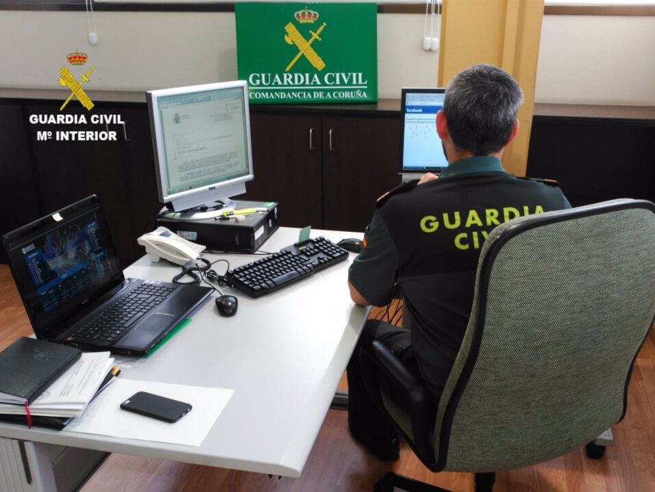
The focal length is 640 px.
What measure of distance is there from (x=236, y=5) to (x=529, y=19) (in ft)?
5.12

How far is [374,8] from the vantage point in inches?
122

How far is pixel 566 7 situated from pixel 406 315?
180 centimetres

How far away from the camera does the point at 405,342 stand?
5.86ft

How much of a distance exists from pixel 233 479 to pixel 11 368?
39.0 inches

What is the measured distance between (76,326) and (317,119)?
6.15 ft

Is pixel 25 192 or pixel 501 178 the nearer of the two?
pixel 501 178

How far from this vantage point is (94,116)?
339 centimetres

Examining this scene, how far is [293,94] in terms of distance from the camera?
10.6ft

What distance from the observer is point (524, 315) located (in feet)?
3.99

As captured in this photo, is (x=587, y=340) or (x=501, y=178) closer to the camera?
(x=587, y=340)

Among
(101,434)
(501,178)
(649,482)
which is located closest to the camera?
(101,434)

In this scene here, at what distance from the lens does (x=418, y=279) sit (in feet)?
4.87

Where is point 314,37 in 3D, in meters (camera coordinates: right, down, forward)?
(-0.07, -1.02, 3.14)

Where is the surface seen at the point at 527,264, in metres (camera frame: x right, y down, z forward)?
(0.37, 0.03, 1.19)

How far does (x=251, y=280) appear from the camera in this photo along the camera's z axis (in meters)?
1.85

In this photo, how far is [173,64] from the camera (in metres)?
3.60

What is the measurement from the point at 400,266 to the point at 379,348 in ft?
0.76

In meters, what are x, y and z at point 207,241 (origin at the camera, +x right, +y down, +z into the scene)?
(-0.41, -0.01, 2.17)

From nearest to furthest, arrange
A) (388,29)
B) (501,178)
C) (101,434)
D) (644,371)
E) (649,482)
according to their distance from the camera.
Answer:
(101,434) < (501,178) < (649,482) < (644,371) < (388,29)

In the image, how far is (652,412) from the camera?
8.04 ft

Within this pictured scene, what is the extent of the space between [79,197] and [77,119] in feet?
1.41

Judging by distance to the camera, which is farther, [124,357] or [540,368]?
[124,357]
